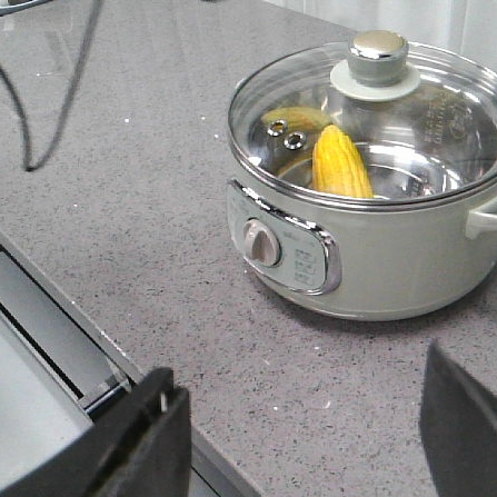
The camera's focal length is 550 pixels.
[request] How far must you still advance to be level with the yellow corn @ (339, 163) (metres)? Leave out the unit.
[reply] 0.370
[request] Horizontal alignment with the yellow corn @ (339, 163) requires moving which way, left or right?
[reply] right
